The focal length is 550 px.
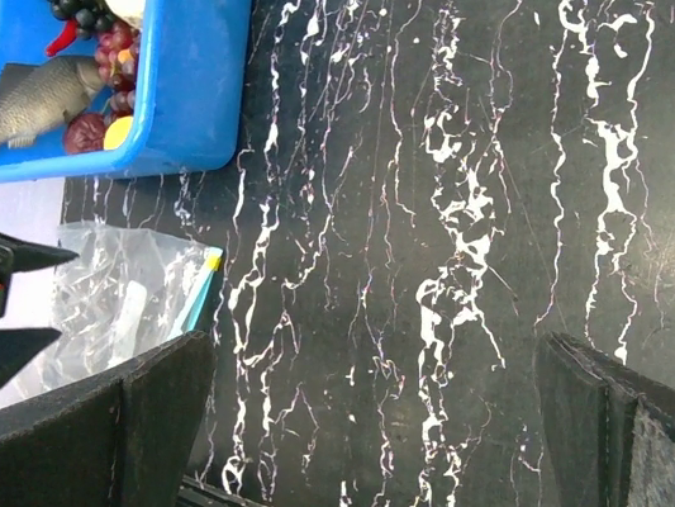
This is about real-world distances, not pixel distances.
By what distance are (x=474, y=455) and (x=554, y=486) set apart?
0.194 feet

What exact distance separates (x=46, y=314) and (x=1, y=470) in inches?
31.05

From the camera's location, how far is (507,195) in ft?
1.275

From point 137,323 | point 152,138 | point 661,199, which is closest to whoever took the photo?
point 661,199

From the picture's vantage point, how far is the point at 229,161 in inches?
22.93

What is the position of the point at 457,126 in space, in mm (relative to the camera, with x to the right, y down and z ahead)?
(94, -98, 422)

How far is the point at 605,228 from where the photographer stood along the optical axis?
343mm

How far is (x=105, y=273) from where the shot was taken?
697 millimetres

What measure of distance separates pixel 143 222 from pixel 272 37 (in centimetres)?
25.7

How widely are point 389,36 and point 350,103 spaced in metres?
0.065

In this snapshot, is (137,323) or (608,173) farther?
(137,323)

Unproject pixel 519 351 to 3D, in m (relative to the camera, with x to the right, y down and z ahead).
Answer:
(0.127, 0.068, 0.368)

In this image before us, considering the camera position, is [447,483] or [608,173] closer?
[608,173]

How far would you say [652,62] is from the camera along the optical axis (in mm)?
338

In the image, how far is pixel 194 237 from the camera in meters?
0.602

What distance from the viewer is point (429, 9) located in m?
0.452

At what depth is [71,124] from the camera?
2.220ft

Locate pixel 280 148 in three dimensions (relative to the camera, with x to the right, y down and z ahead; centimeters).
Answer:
(-5.2, -9.9, 53.8)

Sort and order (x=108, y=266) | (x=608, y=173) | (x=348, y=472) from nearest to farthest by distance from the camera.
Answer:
1. (x=608, y=173)
2. (x=348, y=472)
3. (x=108, y=266)

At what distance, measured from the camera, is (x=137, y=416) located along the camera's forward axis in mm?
102

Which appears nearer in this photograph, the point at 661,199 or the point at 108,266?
the point at 661,199

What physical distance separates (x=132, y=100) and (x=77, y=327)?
30.6 cm

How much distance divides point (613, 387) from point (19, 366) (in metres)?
0.518
